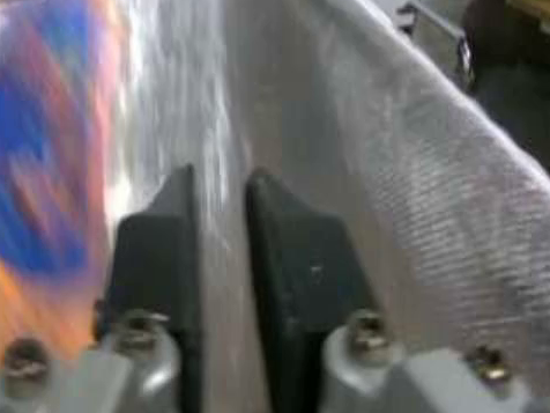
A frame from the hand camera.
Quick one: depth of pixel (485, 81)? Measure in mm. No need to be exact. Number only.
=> 1405
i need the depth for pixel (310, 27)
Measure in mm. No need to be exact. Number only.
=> 214
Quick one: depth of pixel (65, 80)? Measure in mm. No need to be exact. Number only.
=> 146
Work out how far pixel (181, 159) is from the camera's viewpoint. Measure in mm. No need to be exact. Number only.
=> 149
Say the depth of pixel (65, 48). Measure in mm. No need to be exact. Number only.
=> 148
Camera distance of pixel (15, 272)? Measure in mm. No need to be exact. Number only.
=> 135
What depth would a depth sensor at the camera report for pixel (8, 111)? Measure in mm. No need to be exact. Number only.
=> 143
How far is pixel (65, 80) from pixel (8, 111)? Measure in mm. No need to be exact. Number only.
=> 17
